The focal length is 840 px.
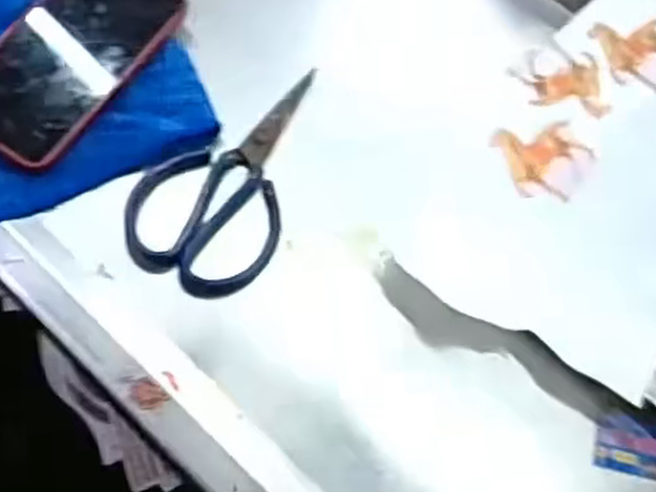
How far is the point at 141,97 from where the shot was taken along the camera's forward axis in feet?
1.781

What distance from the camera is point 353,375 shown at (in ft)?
3.061

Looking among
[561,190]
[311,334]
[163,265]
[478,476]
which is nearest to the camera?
[163,265]

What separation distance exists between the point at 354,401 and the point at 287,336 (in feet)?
0.344

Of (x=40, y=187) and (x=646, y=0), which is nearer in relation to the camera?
(x=40, y=187)

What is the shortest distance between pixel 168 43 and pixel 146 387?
236 mm

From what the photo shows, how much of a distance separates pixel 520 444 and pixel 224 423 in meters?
0.463

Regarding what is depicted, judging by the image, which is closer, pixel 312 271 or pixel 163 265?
pixel 163 265

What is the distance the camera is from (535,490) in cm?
82.5

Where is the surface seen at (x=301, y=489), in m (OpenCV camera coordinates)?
(-0.014, 0.130, 0.447)

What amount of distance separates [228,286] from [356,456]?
0.484 meters

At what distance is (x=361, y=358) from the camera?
3.048 feet

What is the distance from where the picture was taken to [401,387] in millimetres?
908

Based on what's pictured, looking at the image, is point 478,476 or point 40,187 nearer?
point 40,187

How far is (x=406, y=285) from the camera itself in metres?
0.505

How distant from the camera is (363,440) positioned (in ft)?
3.040

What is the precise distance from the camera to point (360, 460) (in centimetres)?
92.7

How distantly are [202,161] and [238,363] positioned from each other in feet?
1.568

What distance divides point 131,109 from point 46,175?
70mm

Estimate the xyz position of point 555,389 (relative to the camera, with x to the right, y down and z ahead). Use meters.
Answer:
(0.131, 0.084, 0.501)

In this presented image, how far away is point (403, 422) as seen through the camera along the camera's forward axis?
2.969 feet

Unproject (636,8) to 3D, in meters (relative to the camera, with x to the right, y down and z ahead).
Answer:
(0.211, -0.163, 0.600)

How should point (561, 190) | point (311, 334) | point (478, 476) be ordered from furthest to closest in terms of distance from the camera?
point (311, 334), point (478, 476), point (561, 190)
